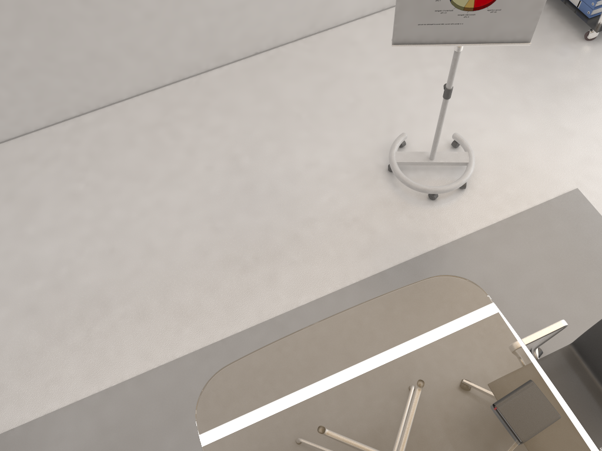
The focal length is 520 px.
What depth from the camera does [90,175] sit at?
363cm

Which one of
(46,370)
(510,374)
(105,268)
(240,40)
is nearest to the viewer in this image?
(510,374)

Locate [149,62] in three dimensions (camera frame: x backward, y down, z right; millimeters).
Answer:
(-3796, -1188, -1107)

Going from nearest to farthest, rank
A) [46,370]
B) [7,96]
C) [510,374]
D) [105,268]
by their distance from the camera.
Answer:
1. [510,374]
2. [46,370]
3. [105,268]
4. [7,96]

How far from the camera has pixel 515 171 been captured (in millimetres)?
3398

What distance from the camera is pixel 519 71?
384 centimetres

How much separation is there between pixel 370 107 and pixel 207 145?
1.19 metres

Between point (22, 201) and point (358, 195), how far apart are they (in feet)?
7.48

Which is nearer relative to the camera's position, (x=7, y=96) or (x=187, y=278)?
(x=187, y=278)

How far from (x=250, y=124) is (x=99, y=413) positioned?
2.11 meters

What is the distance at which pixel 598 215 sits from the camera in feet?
10.5

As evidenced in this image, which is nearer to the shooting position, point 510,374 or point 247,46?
point 510,374

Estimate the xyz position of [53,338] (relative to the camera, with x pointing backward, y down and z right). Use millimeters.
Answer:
(-3036, 659, -1440)

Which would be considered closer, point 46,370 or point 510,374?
point 510,374

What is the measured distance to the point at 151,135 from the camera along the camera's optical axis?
3.77 metres

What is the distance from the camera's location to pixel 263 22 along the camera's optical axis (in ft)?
12.8

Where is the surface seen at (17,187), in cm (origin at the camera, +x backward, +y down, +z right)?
(-362, -27, -197)

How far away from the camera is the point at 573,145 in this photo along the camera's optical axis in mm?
3468

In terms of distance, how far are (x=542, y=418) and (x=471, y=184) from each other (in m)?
1.75

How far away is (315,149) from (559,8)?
236 centimetres

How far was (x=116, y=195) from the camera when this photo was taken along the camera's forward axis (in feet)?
11.6

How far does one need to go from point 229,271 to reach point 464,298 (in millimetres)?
1482

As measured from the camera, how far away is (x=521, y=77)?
12.5 ft
